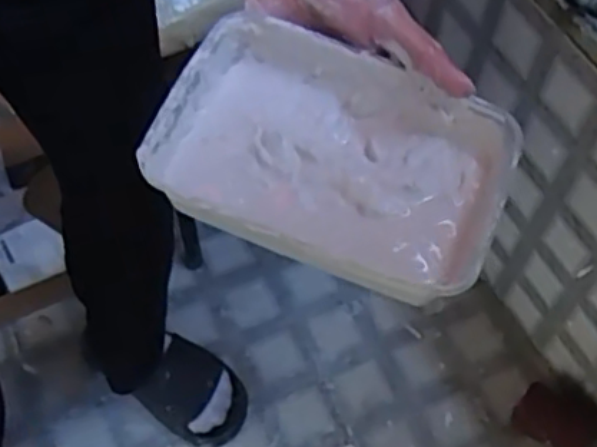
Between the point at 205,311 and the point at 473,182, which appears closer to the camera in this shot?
the point at 473,182

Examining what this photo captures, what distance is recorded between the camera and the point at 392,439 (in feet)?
3.806

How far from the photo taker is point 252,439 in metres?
1.156

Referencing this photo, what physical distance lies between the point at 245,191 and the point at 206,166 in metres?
0.023

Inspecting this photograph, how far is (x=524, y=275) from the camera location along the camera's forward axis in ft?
3.819

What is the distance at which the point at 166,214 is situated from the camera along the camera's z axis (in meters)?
0.780

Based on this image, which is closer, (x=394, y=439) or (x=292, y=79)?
(x=292, y=79)

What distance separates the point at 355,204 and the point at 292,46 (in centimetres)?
9.2

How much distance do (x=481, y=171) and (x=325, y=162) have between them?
0.083 m

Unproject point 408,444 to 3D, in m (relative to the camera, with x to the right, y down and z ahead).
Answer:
(0.160, 0.321, 1.154)

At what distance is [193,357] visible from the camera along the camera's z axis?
1.157 m

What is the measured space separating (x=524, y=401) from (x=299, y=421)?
33.4 centimetres

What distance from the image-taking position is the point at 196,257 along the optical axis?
4.168ft

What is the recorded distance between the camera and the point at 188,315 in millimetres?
1229

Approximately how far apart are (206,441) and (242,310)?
8.33 inches

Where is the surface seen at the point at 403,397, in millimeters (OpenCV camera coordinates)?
(156, 259, 1189)

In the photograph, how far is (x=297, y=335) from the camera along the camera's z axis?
4.085 feet

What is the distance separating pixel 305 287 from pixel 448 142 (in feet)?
2.864

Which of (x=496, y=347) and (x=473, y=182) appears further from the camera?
(x=496, y=347)

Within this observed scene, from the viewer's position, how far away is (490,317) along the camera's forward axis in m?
1.259

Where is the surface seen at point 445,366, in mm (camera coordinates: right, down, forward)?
(224, 216, 1207)
